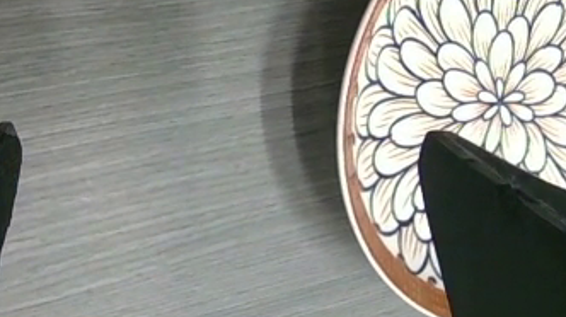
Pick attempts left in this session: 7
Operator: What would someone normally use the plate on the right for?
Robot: A plate is normally used for serving or holding food.
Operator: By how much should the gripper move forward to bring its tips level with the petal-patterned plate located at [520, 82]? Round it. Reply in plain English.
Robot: That'd be 5 inches.
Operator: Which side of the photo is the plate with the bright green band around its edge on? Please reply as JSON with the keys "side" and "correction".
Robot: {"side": "right", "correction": "The band around the plate's edge is brown, not bright green."}
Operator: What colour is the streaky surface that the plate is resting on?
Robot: The surface is grey.
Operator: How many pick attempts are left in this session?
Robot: There are 7 pick attempts left in this session.
